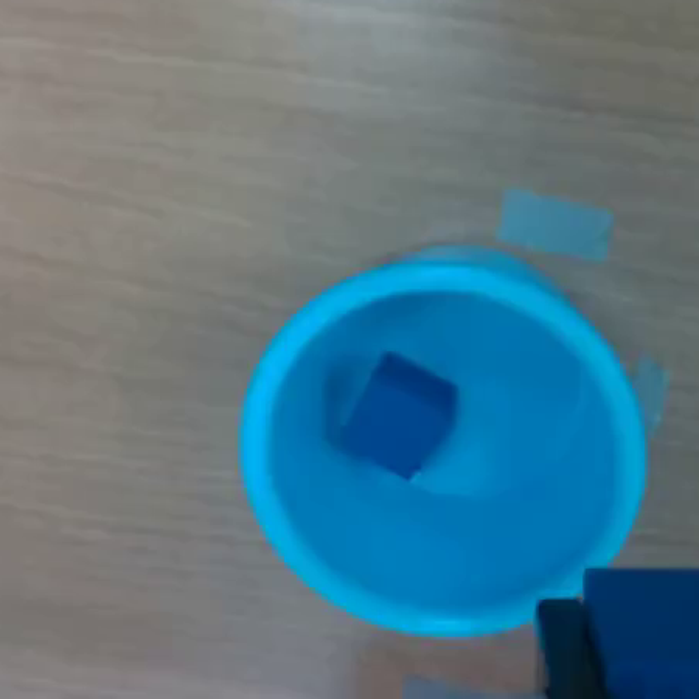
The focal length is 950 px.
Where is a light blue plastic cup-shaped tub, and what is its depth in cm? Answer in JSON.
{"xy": [451, 550], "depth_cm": 27.7}
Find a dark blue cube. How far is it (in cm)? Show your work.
Pixel: (399, 420)
Endpoints: (378, 463), (427, 371)
Size in pixels = √((427 − 378)² + (463 − 371)²) = 104 px
Physical size ≈ 3.2 cm
Depth = focal length × physical size ÷ size in pixels = 950 × 3.2 ÷ 104 = 29.2 cm
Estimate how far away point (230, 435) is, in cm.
31.6
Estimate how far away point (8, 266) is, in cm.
30.5
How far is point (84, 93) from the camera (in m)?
0.289
